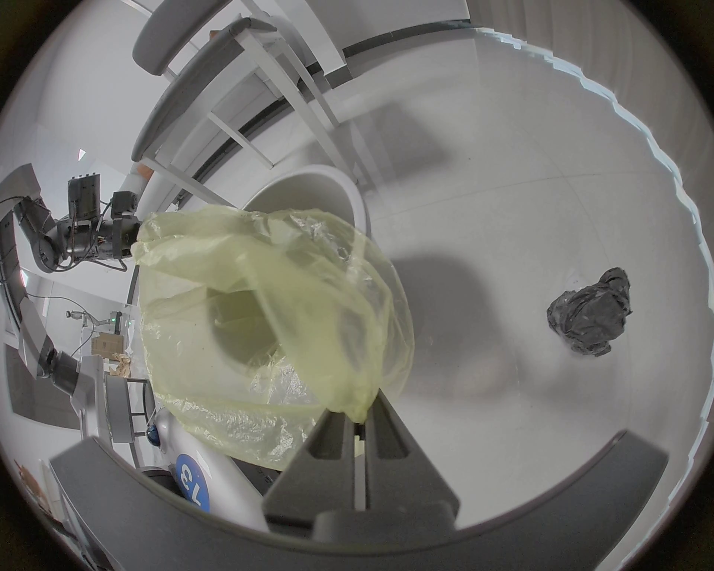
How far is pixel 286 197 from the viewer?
0.219 m

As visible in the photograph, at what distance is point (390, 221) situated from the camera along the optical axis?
1.334ft

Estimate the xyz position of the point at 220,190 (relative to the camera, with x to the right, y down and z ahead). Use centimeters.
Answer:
(-82.2, -57.4, 93.8)

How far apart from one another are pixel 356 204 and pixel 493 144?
48.6 cm

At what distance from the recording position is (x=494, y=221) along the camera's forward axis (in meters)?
0.312

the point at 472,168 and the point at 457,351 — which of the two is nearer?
the point at 457,351

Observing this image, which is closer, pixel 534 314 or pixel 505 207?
pixel 534 314

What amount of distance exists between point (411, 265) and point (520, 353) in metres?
0.247

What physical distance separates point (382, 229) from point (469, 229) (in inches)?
6.98

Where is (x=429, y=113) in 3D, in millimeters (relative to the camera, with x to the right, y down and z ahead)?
(224, -538, 452)

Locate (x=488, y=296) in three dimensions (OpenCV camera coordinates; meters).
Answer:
(0.223, 0.017, 0.290)

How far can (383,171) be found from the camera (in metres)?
0.453

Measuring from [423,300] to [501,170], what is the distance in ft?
1.131

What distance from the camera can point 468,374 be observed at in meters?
0.272

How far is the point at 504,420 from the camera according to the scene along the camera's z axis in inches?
8.82

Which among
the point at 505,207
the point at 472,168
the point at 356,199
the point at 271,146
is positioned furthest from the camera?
the point at 271,146

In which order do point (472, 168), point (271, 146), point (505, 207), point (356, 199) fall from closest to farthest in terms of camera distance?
1. point (356, 199)
2. point (505, 207)
3. point (472, 168)
4. point (271, 146)

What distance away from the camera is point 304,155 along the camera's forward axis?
0.639m

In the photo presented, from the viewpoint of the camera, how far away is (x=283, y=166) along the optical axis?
67.7cm

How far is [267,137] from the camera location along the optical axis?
886mm

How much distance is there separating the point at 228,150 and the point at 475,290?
1.887 m

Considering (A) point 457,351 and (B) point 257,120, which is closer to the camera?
(A) point 457,351

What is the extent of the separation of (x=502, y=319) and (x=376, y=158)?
0.494m
